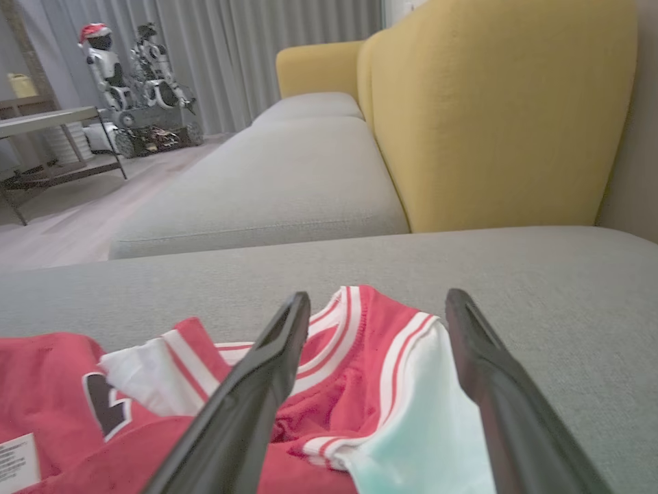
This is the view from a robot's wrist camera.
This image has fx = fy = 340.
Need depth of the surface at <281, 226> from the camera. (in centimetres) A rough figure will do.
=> 61
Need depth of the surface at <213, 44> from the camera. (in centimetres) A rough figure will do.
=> 342
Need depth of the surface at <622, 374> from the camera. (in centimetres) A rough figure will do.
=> 20
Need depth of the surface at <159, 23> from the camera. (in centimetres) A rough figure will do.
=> 337
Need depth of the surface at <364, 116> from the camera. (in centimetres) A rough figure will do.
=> 181
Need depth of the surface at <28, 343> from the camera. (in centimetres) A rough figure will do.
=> 24
